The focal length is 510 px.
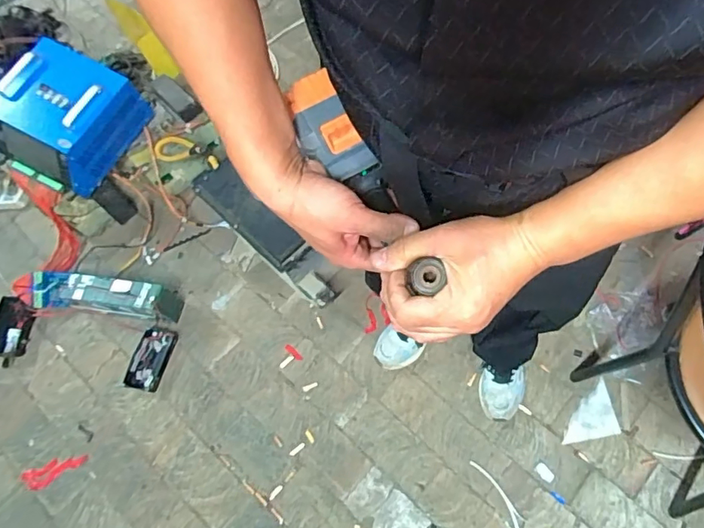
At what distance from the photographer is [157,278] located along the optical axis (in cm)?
147.9

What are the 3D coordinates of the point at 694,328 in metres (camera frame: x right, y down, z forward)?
(0.609, 0.115, 0.824)

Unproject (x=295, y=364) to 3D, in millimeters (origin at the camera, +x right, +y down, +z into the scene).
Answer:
(-134, 255, 1336)

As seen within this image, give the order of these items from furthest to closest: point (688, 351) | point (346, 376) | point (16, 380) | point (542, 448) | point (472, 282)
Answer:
point (16, 380) → point (346, 376) → point (542, 448) → point (688, 351) → point (472, 282)

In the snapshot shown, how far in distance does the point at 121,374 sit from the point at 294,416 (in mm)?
460

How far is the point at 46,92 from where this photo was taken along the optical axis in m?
1.315

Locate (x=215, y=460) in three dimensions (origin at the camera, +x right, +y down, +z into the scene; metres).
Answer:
(-0.309, 0.463, 1.272)

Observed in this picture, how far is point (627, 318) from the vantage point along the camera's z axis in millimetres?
1220

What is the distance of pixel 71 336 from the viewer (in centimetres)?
144.4

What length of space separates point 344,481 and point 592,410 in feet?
2.007

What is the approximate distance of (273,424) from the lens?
1280 mm

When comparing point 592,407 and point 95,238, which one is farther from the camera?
point 95,238

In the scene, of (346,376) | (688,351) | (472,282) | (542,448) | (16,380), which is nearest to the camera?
(472,282)

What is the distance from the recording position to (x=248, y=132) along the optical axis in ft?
1.384

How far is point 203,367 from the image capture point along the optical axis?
136.0 cm

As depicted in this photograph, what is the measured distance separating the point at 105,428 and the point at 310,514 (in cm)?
55.1

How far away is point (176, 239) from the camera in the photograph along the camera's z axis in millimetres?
1510

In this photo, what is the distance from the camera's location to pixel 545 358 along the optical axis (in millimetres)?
1230

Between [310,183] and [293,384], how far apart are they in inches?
37.45

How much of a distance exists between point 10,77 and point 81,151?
0.227 m

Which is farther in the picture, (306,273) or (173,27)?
(306,273)

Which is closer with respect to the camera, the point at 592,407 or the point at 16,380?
the point at 592,407

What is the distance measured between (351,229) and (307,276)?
86.1cm
